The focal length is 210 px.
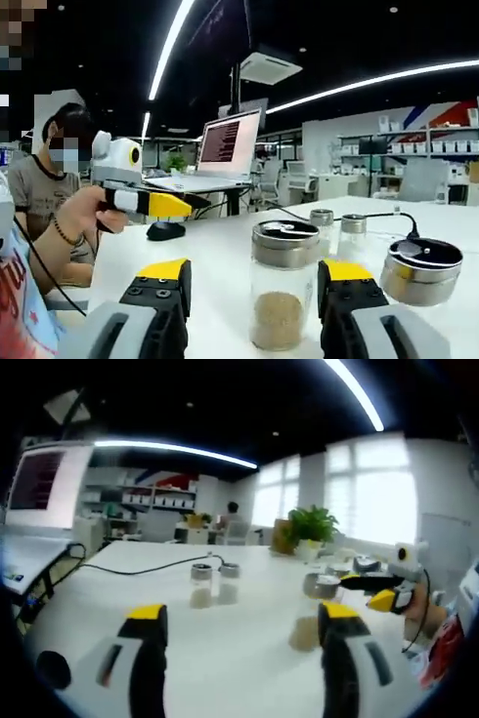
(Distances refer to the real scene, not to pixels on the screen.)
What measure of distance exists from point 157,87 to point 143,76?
46.5 cm

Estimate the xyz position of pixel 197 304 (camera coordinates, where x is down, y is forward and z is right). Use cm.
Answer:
(15.9, 22.2, -5.6)

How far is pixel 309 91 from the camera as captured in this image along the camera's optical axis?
13.275ft

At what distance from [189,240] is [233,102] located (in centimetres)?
58.6

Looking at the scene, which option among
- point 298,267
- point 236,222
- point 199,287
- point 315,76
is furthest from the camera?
point 315,76

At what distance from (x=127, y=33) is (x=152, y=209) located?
3.028m

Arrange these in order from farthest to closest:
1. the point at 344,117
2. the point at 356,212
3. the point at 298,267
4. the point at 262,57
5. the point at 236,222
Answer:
the point at 344,117, the point at 262,57, the point at 356,212, the point at 236,222, the point at 298,267

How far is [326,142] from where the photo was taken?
5067 mm

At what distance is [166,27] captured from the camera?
79.70 inches

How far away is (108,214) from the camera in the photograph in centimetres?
24.0

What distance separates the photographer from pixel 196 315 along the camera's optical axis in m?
0.200

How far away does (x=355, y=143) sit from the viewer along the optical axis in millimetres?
4666

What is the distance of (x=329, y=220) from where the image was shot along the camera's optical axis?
33.9 cm

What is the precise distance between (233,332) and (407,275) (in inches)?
6.99

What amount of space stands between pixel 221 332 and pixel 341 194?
11.699 feet

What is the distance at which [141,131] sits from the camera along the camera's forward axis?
4893 millimetres

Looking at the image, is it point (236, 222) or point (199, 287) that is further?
point (236, 222)

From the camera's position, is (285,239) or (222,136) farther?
(222,136)

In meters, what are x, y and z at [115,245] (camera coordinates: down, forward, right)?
(0.148, 0.379, -0.277)

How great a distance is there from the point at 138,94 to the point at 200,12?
294.5 centimetres

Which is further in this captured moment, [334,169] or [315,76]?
[334,169]

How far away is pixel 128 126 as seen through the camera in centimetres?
486.9

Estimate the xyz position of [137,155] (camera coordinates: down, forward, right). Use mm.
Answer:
(-35, 289, -158)
